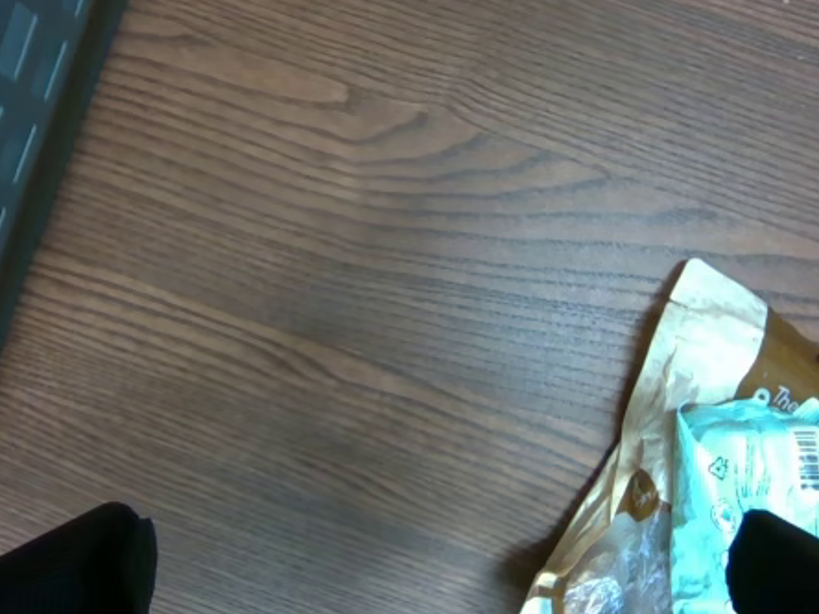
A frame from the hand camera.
Q1. Operator check: the teal packet at [757, 454] left or right of TCP?
A1. Right

Q2. Ignoring left-right and up-down, how far ahead of the fingers along the gripper's pointing direction is the teal packet at [757, 454] in centimeters? A rough figure will do.
A2. Approximately 12 centimetres

